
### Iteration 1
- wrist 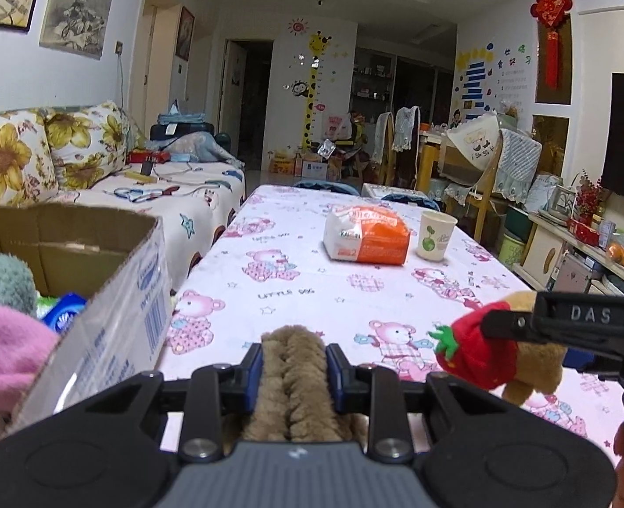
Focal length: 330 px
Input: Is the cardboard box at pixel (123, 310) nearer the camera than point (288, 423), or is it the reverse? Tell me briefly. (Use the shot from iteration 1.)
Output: Closer: point (288, 423)
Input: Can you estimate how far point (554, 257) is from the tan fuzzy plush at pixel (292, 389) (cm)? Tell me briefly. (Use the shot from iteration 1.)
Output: 143.7 cm or so.

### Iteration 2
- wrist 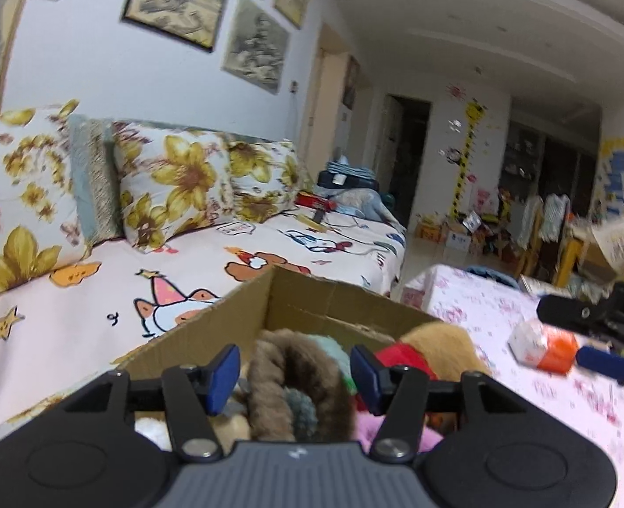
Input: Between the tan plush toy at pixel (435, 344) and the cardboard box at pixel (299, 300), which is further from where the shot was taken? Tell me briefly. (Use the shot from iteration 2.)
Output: Looks like the cardboard box.
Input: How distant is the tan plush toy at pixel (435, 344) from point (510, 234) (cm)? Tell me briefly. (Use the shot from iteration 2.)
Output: Estimated: 352.8 cm.
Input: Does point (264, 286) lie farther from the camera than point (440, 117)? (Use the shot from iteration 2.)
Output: No.
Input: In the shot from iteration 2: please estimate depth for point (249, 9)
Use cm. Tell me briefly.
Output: Looks like 109.2 cm.
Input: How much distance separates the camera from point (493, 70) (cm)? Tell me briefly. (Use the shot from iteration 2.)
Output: Approximately 235.6 cm.
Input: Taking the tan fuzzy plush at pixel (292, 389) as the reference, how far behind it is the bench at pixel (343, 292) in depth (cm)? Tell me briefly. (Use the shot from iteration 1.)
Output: Close to 23.5 cm.
